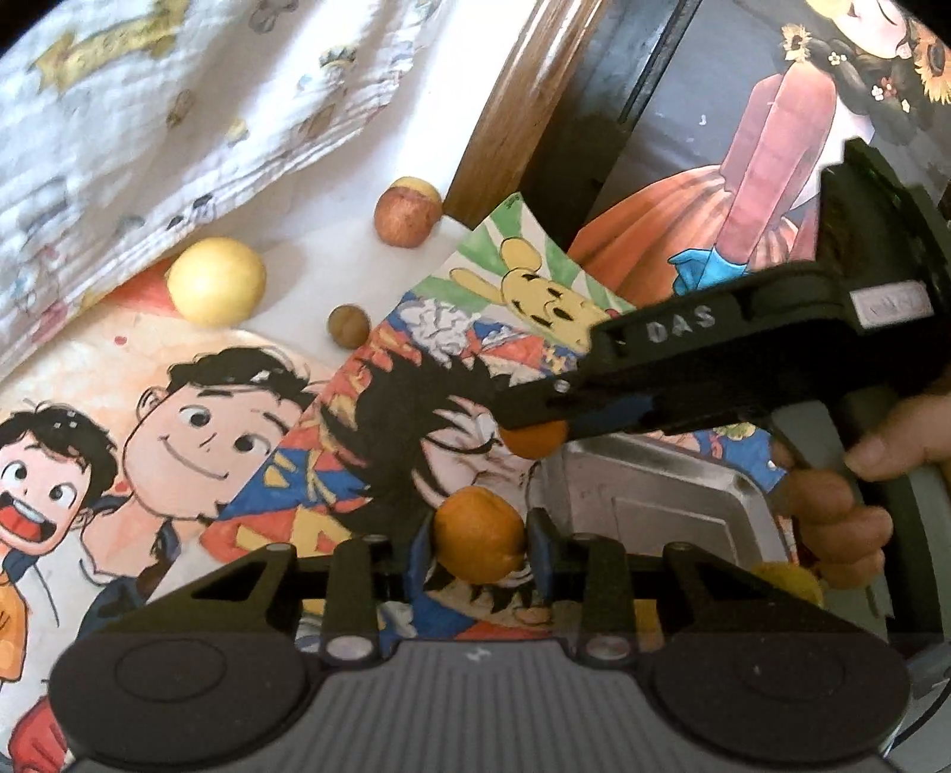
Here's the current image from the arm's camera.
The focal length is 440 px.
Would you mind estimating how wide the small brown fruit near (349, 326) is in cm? 2.6 centimeters.
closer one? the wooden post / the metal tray The metal tray.
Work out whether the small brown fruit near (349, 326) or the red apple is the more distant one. The red apple.
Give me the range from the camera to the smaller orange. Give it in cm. 18.1 centimeters.
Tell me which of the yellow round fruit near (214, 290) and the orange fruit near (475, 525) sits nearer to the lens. The orange fruit.
